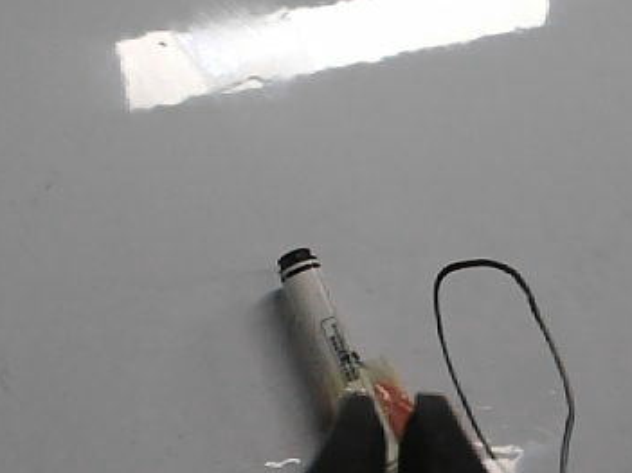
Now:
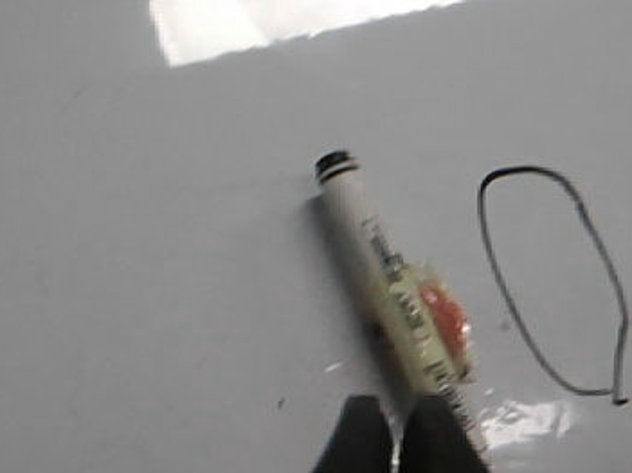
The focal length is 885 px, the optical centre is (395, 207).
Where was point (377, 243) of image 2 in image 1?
[335, 341]
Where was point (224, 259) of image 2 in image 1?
[184, 356]
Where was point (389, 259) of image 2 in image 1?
[347, 357]
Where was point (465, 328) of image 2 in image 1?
hidden
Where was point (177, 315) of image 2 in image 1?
[136, 413]
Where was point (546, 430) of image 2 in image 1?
out of view
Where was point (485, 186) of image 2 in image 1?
[440, 280]
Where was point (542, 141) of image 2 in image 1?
[494, 236]
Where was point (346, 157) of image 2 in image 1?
[308, 255]
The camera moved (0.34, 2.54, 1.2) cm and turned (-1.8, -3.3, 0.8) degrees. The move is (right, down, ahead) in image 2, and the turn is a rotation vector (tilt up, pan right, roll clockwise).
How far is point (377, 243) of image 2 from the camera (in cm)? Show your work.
Match in image 1: (335, 341)
Lens distortion: small
With the camera's turn undone = (335, 341) rotated by (1.8, 3.3, -0.8) degrees = (388, 313)
Disparity in y = 313 − 243 = 70 px
Pixels from centre = 313 − 207 = 106 px
Depth = (focal length × move down − pixels from centre × move ahead) / disparity = (885 × 2.54 − 106 × 1.2) / 70 = (2247.9 − 127.2) / 70 = 2120.7 / 70 = 30.3 cm
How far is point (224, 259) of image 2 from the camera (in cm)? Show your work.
Match in image 1: (184, 356)
Lens distortion: small
With the camera's turn undone = (184, 356) rotated by (1.8, 3.3, -0.8) degrees = (240, 328)
Disparity in y = 328 − 259 = 69 px
Pixels from centre = 328 − 207 = 121 px
Depth = (focal length × move down − pixels from centre × move ahead) / disparity = (885 × 2.54 − 121 × 1.2) / 69 = (2247.9 − 145.2) / 69 = 2102.7 / 69 = 30.5 cm
